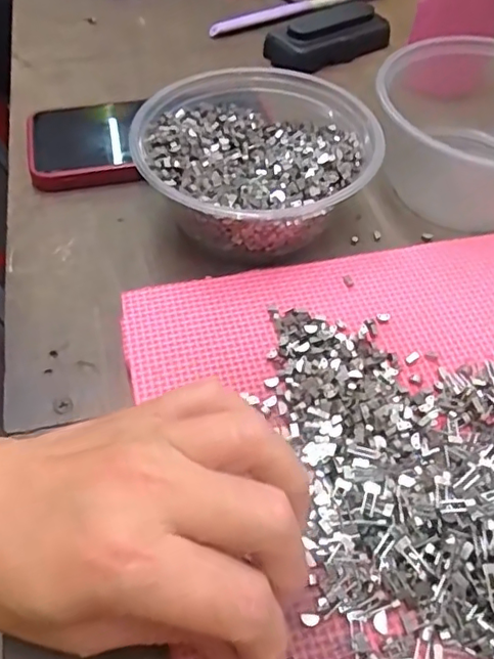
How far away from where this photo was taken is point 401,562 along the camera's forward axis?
0.223 metres

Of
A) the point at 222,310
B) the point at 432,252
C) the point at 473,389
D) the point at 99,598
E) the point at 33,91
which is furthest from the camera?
the point at 33,91

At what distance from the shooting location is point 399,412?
0.861ft

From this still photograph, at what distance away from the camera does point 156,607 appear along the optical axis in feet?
0.530

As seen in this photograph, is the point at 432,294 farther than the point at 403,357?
Yes

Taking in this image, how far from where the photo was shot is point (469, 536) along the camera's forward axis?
0.221m

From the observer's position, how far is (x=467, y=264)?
0.332m

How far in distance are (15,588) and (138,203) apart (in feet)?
0.846

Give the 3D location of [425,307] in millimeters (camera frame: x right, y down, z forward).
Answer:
(93, -12, 309)

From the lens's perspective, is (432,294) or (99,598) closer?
(99,598)

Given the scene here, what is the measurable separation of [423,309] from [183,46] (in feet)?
1.134

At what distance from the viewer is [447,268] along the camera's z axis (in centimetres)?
32.8

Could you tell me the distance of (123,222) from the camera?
1.189 ft

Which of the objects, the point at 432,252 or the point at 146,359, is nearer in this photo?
the point at 146,359

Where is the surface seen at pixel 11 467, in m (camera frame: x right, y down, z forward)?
(-0.078, 0.046, 0.194)

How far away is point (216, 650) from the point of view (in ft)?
0.629

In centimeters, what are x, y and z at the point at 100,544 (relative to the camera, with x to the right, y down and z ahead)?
(-4.0, 5.9, 16.2)

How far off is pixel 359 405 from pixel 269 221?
10.5 cm

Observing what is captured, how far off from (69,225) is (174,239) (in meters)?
0.066

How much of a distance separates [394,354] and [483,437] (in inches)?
2.14

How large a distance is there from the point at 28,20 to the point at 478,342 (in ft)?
1.510

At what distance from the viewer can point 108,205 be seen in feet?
1.220

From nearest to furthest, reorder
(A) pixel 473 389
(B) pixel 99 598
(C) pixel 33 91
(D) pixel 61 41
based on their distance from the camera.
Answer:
(B) pixel 99 598, (A) pixel 473 389, (C) pixel 33 91, (D) pixel 61 41
